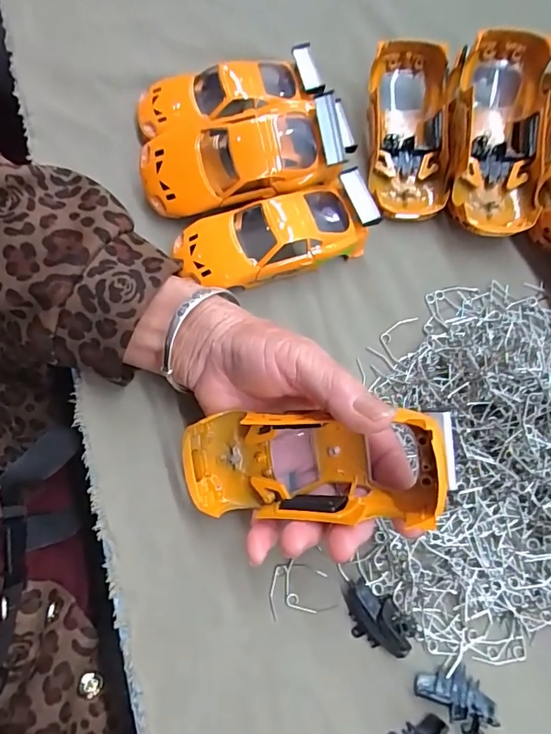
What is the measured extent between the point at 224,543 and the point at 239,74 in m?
0.33

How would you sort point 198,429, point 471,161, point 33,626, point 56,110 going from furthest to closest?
1. point 56,110
2. point 471,161
3. point 33,626
4. point 198,429

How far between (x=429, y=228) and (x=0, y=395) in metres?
0.34

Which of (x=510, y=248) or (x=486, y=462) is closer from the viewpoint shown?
(x=486, y=462)

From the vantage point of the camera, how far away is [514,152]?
326mm

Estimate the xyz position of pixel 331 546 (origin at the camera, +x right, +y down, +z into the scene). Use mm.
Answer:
(26, 84, 223)

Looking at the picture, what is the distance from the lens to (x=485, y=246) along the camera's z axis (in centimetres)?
33.8

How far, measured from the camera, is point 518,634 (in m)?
0.26

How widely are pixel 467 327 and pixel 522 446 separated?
0.273 ft

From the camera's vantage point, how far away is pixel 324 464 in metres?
0.25

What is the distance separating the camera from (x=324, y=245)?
1.013ft

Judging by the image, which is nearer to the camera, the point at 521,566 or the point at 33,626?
the point at 521,566

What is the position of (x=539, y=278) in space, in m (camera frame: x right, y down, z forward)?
(0.185, -0.062, 0.334)

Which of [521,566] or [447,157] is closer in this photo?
[521,566]

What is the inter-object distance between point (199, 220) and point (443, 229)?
0.17m

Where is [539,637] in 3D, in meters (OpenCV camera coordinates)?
(0.142, 0.146, 0.257)

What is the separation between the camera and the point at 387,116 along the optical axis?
1.156ft

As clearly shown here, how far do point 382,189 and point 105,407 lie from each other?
24.5 centimetres

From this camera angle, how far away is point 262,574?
0.27 meters

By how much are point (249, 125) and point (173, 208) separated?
0.07 metres

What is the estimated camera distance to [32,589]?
0.967 feet

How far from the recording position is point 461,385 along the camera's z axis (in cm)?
27.6

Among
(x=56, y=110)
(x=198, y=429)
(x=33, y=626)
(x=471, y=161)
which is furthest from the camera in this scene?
(x=56, y=110)
